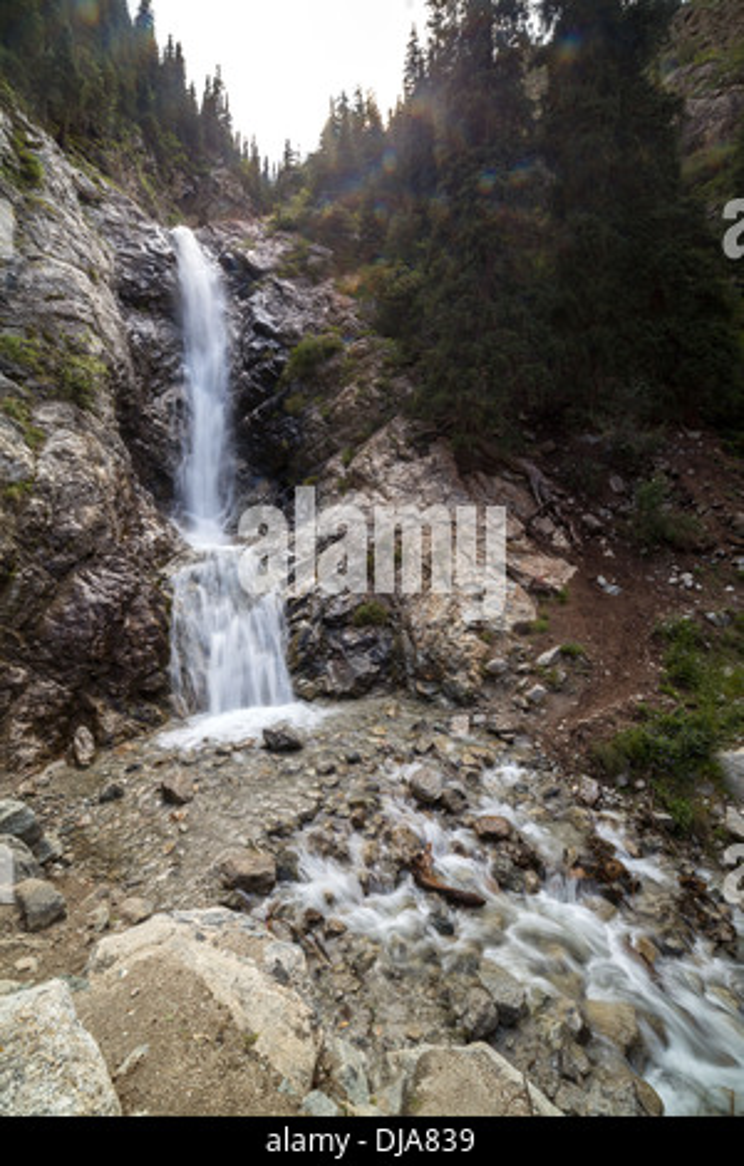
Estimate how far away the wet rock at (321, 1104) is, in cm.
285.3
